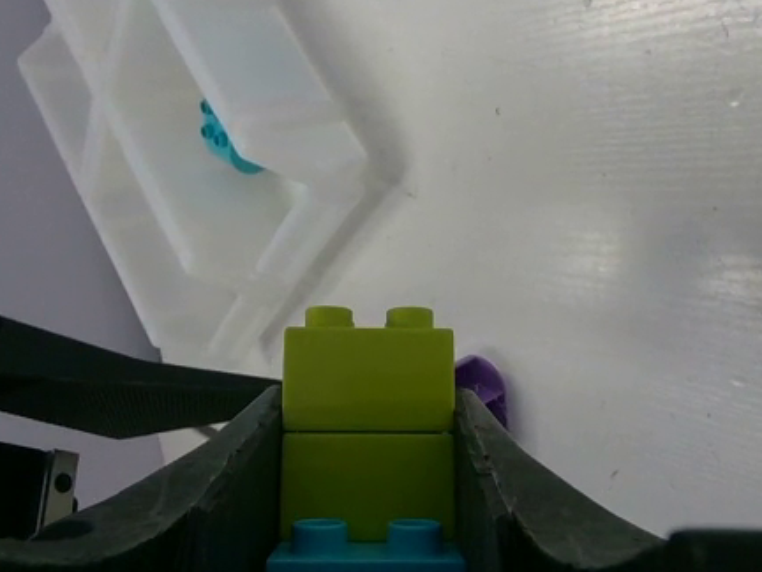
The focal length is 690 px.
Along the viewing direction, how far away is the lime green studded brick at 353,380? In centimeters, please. Roughly 12.7cm.
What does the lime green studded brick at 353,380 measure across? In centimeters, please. Roughly 1.9cm.
